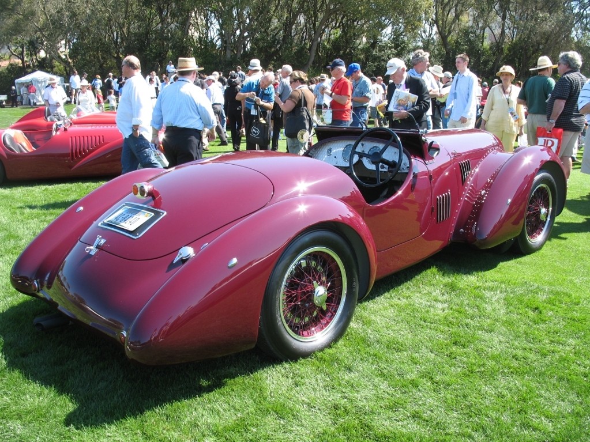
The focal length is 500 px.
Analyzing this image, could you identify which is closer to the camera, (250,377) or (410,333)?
(250,377)

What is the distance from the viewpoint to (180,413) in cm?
246

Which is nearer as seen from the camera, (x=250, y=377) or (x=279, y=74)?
(x=250, y=377)

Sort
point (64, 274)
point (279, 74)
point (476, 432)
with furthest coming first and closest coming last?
1. point (279, 74)
2. point (64, 274)
3. point (476, 432)

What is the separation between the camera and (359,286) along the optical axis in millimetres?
3260

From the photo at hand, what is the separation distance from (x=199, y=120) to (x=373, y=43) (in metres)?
36.4

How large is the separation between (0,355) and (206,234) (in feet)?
4.68

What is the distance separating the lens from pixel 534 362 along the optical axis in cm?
296

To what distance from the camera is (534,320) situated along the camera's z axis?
348cm

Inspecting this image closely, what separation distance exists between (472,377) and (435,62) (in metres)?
42.3

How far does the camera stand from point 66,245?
3.27 m

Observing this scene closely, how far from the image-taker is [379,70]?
3838 centimetres

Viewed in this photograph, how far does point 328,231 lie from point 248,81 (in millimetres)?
7143

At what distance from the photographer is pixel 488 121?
7594mm

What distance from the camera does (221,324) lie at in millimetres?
2484

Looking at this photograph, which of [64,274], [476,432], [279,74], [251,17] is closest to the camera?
[476,432]

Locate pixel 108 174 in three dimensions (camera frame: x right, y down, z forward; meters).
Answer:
(-3.13, -0.78, 8.37)

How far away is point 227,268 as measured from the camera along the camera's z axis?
8.24 ft

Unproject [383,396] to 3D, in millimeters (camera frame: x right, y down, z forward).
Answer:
(468, 924, 2637)

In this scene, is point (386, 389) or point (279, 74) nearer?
point (386, 389)

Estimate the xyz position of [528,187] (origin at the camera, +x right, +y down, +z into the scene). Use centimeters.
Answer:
(206, -30, 442)

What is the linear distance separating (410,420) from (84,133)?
7351 mm

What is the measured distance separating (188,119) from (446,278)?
357cm
